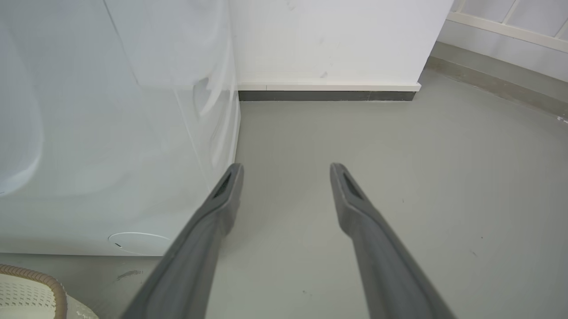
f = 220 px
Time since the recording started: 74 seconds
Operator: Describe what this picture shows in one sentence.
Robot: Two dark gripper fingers reach out over a plain floor, with a large glossy white object on the left, a white wall behind and part of a woven-looking item in the lower left corner.
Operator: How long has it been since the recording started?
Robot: 74 seconds
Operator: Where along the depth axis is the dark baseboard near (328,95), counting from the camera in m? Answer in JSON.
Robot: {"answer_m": 0.837}
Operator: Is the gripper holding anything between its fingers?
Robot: No, there is nothing between the gripper's fingers.
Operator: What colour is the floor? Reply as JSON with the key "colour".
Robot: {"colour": "grey"}
